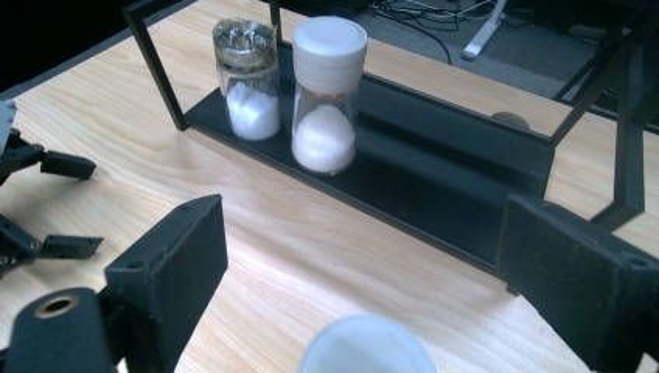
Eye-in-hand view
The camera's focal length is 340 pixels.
The camera is separated from the spot at (300, 36) by 24 cm.
Given the spot at (308, 62) and the spot at (251, 264), the farther one from the lens is the spot at (251, 264).
In this image, the depth of the taller white-lidded jar at (327, 94) is roughly 26 cm.
Between the spot at (179, 27) and the spot at (254, 174), the one that comes first in depth is the spot at (254, 174).
The Euclidean distance from the taller white-lidded jar at (327, 94) to the spot at (308, 62) measures 3 cm.
From the lens, the spot at (445, 44) is about 178 cm away.
The real-world distance between the spot at (179, 27) and the spot at (300, 36) is approximately 38 cm.
